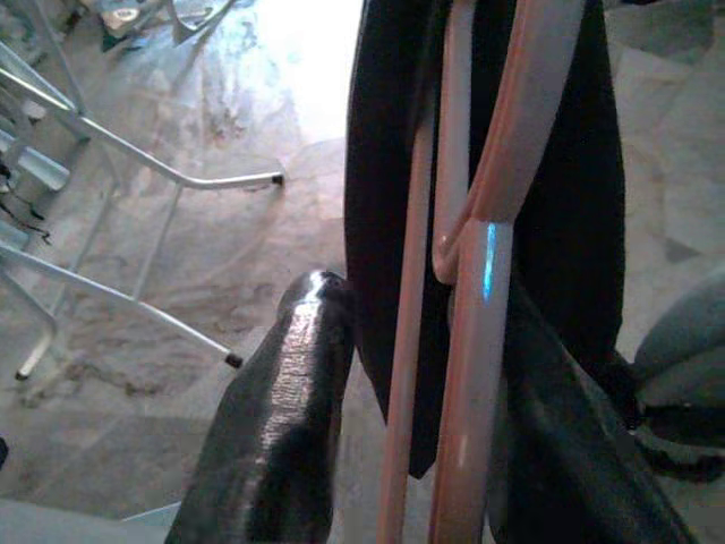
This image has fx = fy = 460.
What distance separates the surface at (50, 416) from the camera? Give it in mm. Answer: Around 1033 millimeters
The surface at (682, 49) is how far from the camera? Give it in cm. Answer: Around 103.6 centimeters
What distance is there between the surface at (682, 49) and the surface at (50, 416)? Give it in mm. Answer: Around 1656 millimeters
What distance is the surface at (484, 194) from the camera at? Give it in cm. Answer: Around 6.1 centimeters
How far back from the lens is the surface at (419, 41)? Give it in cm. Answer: Around 11.3 centimeters
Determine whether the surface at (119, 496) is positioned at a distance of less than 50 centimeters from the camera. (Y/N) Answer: N
